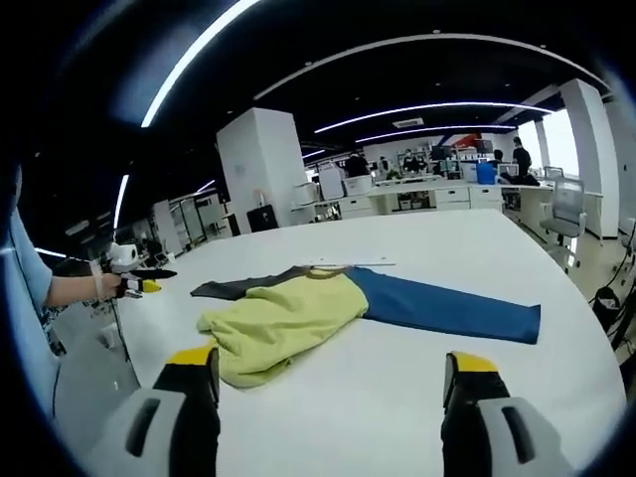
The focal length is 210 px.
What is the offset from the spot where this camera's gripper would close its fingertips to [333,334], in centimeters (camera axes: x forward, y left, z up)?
(19.7, 0.3, -7.4)

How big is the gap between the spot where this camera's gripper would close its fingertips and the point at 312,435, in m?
0.145

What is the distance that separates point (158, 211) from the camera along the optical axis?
15.123 ft

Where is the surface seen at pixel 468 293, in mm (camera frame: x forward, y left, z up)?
(320, -257, -71)

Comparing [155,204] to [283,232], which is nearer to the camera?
[283,232]

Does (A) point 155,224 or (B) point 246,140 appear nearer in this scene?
(B) point 246,140

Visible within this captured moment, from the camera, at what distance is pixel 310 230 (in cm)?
115.0

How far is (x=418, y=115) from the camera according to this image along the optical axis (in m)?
4.406

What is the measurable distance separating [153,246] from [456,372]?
18.999 feet

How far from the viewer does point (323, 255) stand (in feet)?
2.297

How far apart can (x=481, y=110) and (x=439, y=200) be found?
4.750m

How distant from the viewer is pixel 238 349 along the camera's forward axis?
31.6cm

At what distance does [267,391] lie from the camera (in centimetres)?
23.3

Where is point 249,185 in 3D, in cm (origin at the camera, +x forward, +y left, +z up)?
(286.7, 117.0, 103.9)

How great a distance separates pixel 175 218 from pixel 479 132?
32.012ft

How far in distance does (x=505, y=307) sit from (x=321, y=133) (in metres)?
5.705

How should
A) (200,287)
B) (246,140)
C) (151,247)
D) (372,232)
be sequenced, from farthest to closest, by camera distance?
(151,247), (246,140), (372,232), (200,287)

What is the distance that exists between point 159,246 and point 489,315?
5837 millimetres

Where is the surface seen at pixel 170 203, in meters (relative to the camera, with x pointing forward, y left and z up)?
(5.017, 4.884, 1.600)

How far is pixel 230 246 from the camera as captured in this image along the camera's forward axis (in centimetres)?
127.9

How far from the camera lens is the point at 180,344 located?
1.159 ft

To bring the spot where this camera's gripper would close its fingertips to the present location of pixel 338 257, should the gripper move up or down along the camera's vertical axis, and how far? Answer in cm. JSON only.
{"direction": "up", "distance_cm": 4.6}

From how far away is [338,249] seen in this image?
72.6 centimetres

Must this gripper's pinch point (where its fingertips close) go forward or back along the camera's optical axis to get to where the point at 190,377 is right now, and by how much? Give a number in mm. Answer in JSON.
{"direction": "back", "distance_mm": 62}

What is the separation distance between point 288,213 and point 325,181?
2.662ft

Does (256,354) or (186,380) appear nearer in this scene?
(186,380)

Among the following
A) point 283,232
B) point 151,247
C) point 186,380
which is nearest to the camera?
point 186,380
